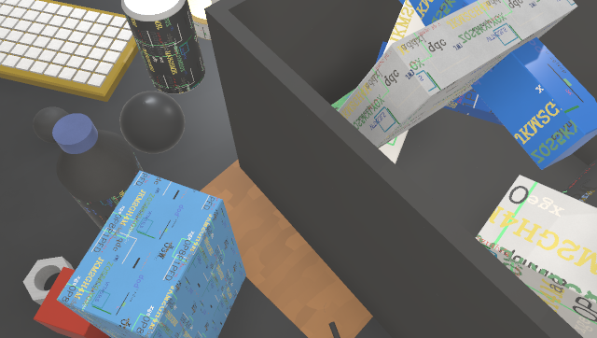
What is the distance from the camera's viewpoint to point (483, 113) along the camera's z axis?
46.3cm

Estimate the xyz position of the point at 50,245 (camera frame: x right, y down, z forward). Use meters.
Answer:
(-0.247, 0.076, 0.510)

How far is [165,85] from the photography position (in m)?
0.59

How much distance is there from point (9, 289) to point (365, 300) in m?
0.34

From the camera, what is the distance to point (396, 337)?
44.5cm

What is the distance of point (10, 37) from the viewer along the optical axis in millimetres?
636

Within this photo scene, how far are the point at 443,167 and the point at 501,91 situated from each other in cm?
17.5

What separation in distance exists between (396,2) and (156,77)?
280mm

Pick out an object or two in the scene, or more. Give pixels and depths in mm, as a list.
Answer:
- box (160,274): 326 mm
- can (164,34): 521 mm
- bottle (93,165): 409 mm

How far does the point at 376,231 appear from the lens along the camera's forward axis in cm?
34.2

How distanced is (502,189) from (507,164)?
0.105 ft

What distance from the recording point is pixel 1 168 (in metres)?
0.56

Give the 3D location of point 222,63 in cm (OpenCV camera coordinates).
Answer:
(-6.0, -8.3, 39.9)

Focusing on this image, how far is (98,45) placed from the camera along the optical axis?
62.7 cm

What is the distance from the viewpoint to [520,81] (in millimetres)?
362
